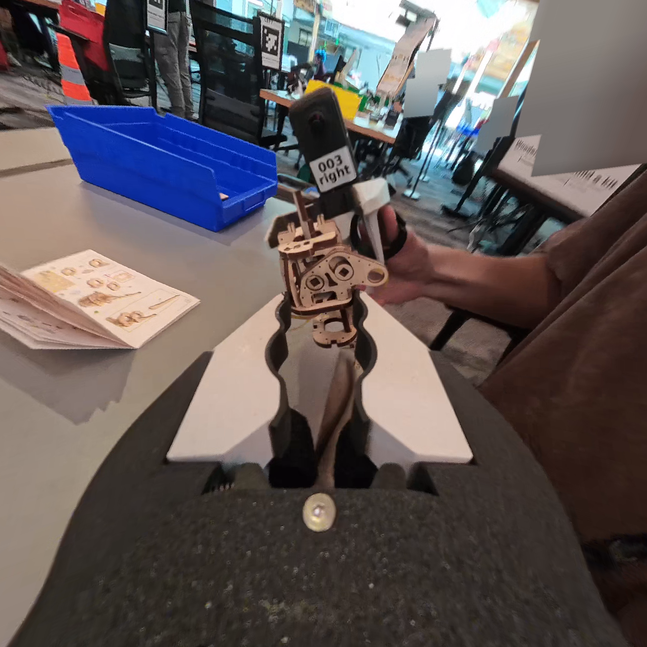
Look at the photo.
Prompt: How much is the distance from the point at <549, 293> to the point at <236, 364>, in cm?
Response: ~37.0 cm

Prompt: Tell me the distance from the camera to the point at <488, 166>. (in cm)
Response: Approximately 51.6 cm.

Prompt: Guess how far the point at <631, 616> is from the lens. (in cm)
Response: Estimated at 14.8 cm.

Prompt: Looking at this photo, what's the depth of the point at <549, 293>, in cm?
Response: The depth is 31.3 cm.

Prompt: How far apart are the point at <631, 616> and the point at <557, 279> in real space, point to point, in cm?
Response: Around 28.5 cm.

